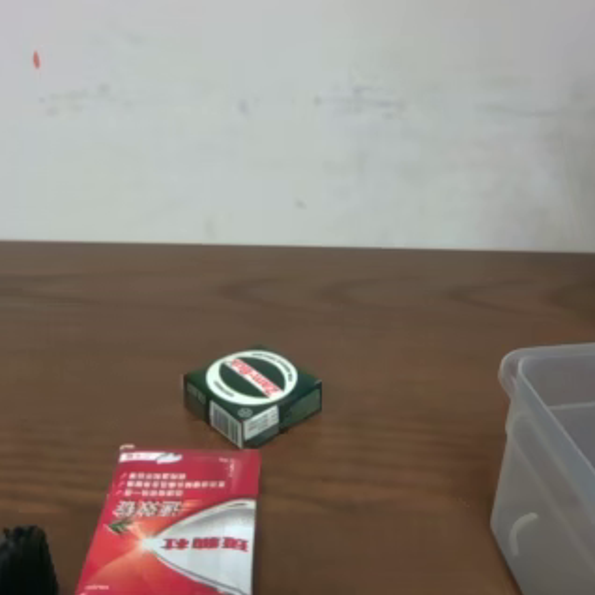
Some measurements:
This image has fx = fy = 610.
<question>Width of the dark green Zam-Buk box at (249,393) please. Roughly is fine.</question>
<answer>About 7 cm.</answer>
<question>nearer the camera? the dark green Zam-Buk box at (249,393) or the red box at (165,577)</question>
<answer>The red box.</answer>
